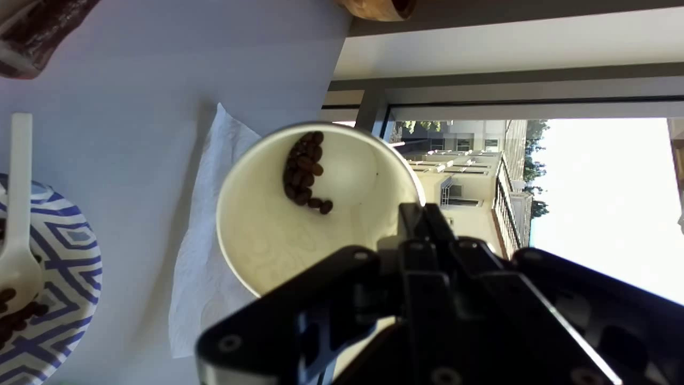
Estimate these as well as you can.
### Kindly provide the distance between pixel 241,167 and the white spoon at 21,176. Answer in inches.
6.6 in or so.

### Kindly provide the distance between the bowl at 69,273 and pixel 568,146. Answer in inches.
151.6 in or so.

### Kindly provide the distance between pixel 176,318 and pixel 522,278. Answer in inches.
15.9 in or so.

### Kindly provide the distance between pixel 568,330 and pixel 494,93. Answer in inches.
34.3 in or so.

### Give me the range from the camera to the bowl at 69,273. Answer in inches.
I'd say 11.8 in.

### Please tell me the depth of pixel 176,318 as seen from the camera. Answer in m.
Maybe 0.418 m.

